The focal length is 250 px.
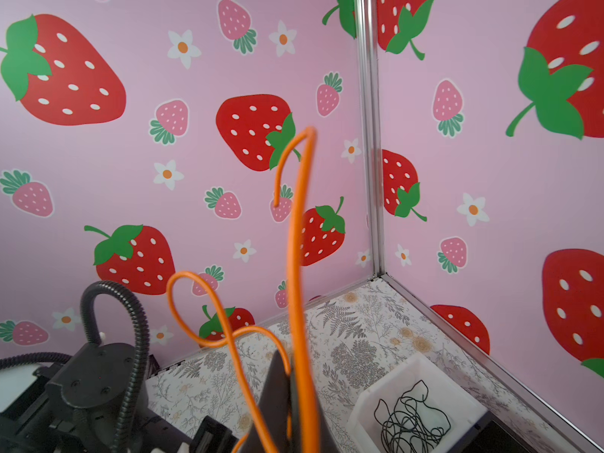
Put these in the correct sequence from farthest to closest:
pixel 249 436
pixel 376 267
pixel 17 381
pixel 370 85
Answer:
pixel 376 267 → pixel 370 85 → pixel 17 381 → pixel 249 436

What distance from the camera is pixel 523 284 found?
1.520ft

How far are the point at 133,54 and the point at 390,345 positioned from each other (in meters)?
0.79

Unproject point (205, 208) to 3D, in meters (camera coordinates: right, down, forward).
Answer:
(-0.238, -0.043, 0.612)

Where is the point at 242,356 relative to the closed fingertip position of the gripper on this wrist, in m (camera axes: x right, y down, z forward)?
(-0.148, 0.260, 0.550)

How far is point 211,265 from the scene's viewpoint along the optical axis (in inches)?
26.27

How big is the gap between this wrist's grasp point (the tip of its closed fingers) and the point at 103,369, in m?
0.23

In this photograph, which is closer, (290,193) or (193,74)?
(193,74)

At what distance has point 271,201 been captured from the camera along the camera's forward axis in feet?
2.20

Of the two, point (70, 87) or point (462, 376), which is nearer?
point (70, 87)

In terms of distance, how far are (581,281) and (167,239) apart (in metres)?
0.76

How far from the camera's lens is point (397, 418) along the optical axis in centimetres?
47.6

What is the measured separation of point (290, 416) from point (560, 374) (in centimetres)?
60.5

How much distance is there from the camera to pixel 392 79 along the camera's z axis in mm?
594

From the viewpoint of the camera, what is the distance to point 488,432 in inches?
15.46

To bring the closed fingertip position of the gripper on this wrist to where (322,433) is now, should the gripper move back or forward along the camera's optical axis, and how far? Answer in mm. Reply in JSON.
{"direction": "back", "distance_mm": 34}

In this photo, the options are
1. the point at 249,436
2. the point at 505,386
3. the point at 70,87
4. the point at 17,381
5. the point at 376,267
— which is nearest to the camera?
the point at 249,436

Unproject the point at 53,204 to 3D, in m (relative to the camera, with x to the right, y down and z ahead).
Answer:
(-0.515, -0.044, 0.497)

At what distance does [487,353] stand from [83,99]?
959 mm

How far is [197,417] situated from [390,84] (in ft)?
2.68

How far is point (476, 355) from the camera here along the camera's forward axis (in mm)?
574

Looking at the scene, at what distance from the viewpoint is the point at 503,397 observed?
48.5 cm

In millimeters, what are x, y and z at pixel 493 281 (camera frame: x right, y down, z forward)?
(371, 98, 515)

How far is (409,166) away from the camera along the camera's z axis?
2.060 feet

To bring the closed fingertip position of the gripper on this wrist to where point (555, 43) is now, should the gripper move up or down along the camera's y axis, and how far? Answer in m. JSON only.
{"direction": "up", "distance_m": 0.267}

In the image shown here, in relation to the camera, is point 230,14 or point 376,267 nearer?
point 230,14

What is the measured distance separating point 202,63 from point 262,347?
2.088 feet
